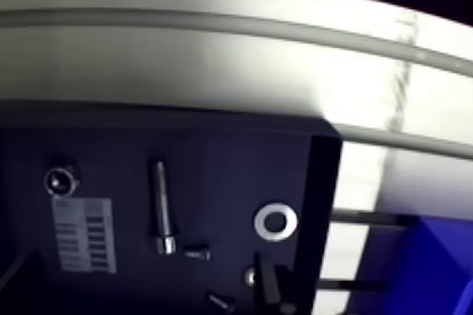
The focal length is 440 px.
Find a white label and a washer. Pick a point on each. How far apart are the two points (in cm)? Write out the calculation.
White label: at (83, 226), depth ≈ 24.4 cm
Washer: at (278, 207), depth ≈ 23.7 cm
Offset across the image ≈ 11.1 cm
Depth offset = 24.4 − 23.7 = 0.7 cm
Straight-line distance = √(offset across the image² + depth offset²) = √(11.1² + 0.7²) = 11.1 cm
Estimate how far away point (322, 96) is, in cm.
21.7
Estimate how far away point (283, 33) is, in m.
0.208
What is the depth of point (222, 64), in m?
0.210
